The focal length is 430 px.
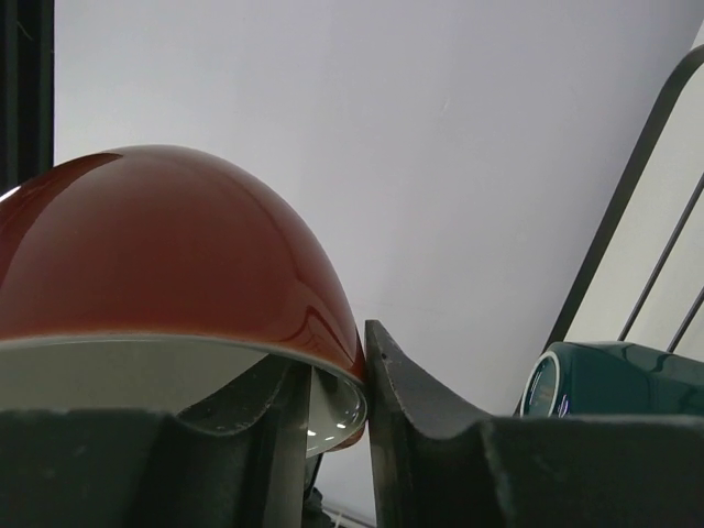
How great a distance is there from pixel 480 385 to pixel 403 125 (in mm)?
440

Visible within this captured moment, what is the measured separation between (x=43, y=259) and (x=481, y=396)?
0.73 metres

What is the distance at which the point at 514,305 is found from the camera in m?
0.67

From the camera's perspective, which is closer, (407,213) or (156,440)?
(156,440)

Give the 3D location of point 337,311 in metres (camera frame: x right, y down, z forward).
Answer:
(-0.004, 0.013, 0.127)

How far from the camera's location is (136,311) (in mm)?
92

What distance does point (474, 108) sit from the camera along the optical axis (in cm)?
60.4

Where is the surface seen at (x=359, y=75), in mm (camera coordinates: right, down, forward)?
(11, -283, 631)

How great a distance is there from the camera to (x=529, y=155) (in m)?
0.60

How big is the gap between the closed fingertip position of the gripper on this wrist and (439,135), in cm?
53.9

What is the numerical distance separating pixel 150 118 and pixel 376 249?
1.493 ft

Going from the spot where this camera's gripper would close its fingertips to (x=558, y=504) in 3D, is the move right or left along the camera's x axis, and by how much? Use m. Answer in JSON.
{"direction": "right", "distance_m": 0.018}

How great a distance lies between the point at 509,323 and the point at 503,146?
0.893ft

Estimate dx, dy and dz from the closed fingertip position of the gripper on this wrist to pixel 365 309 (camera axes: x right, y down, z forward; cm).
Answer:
(2.7, 5.2, 59.0)

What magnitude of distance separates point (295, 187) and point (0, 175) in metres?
2.17

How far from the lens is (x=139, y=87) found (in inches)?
28.83

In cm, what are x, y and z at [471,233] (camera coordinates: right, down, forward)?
(18.2, -5.2, 65.6)

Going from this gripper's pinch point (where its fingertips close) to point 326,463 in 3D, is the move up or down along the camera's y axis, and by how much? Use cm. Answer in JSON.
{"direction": "down", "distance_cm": 36.6}

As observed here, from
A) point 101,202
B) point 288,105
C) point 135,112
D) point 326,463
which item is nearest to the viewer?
point 101,202

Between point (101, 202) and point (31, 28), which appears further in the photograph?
point (31, 28)

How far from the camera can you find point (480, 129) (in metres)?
0.61

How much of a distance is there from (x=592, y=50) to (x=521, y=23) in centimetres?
9.6

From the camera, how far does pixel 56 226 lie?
10.3cm

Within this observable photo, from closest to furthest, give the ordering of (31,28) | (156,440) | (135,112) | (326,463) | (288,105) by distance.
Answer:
1. (156,440)
2. (288,105)
3. (135,112)
4. (326,463)
5. (31,28)

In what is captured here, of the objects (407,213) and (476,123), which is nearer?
(476,123)

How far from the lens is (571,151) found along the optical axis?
587 millimetres

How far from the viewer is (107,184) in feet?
0.38
